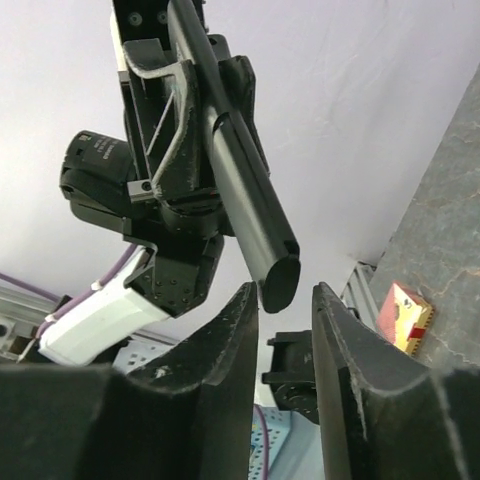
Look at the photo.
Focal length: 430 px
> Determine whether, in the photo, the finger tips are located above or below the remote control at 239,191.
The finger tips appear below the remote control at 239,191 in the photo.
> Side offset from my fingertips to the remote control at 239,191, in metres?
Something like 0.016 m left.
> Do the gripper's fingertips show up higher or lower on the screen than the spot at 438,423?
The gripper's fingertips are higher in the picture.
